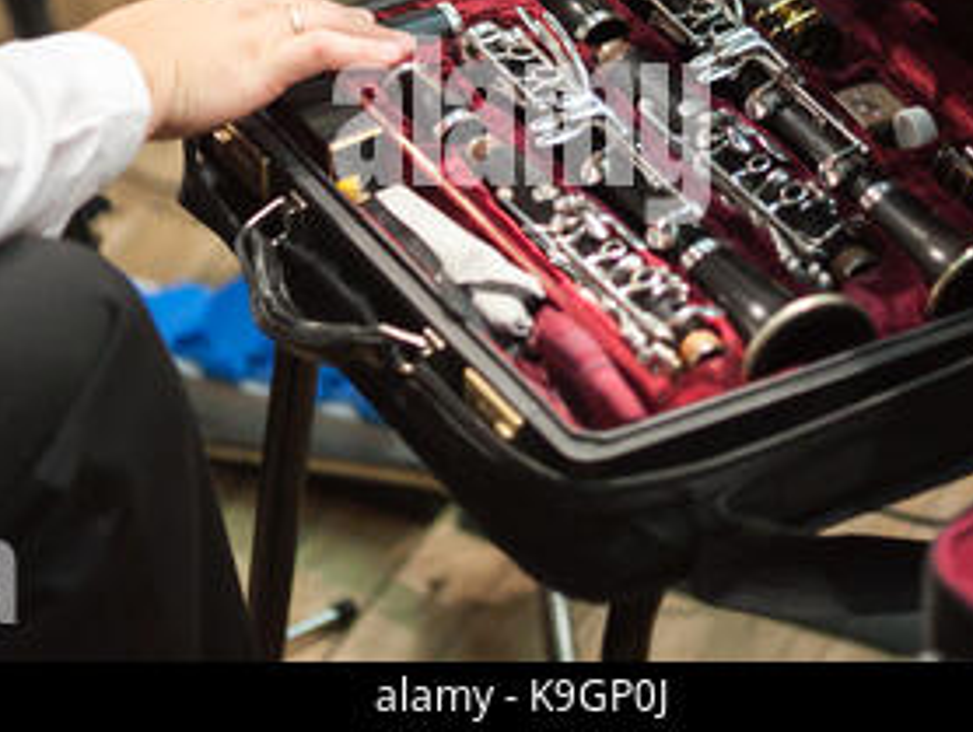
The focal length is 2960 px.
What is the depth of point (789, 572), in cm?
141.8
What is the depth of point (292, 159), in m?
1.533
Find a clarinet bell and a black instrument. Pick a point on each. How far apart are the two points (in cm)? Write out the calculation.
Clarinet bell: at (778, 316), depth ~ 142.1 cm
Black instrument: at (813, 124), depth ~ 158.7 cm
Difference in the image plane ~ 10.1 cm
Depth difference = 158.7 - 142.1 = 16.6 cm
Total distance = sqrt(difference in the image plane**2 + depth difference**2) = sqrt(10.1**2 + 16.6**2) = 19.4 cm
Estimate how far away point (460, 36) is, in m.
1.625
